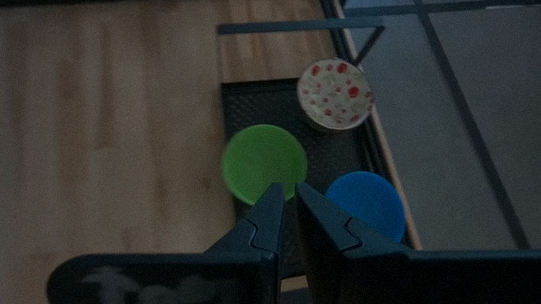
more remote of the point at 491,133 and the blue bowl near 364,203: point at 491,133
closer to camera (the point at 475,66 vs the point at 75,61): point at 75,61
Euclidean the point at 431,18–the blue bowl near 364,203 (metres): 1.83
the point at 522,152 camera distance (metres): 1.52
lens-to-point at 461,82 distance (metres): 1.61
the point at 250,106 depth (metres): 0.47
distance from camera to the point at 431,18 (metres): 1.74
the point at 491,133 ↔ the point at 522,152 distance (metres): 0.20
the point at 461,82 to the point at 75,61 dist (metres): 1.88
